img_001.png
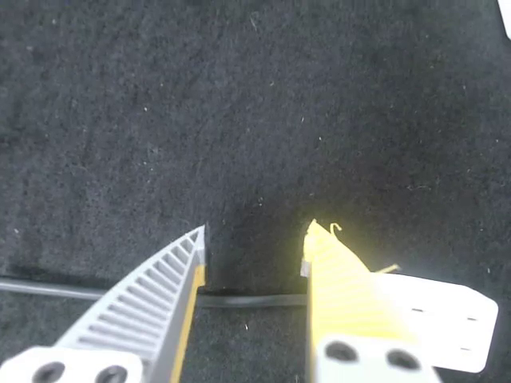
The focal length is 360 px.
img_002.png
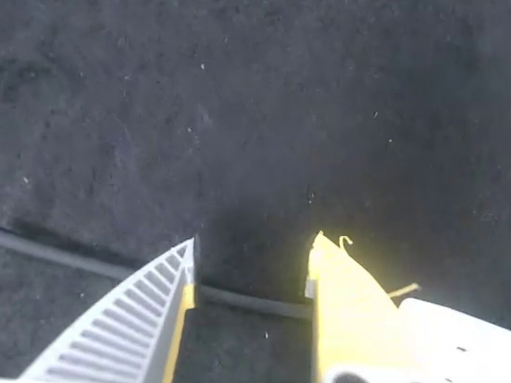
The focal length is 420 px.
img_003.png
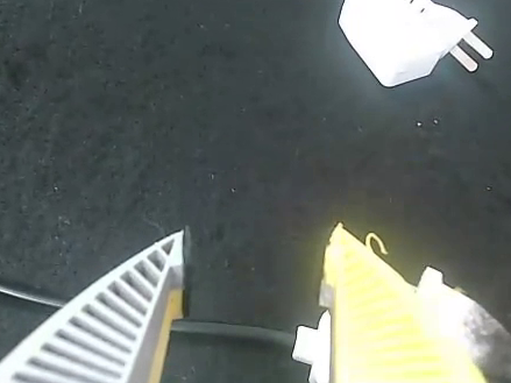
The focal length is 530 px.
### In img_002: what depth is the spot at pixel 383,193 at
15.0 cm.

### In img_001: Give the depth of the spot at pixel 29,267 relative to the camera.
13.4 cm.

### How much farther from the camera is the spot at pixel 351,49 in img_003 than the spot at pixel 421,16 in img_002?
11.7 cm.

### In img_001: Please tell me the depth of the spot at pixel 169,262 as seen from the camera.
11.1 cm.

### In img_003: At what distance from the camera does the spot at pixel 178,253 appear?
11.2 cm.

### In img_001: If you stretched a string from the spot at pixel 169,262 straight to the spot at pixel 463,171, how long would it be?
12.7 cm.

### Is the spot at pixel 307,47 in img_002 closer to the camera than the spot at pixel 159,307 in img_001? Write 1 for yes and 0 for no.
0

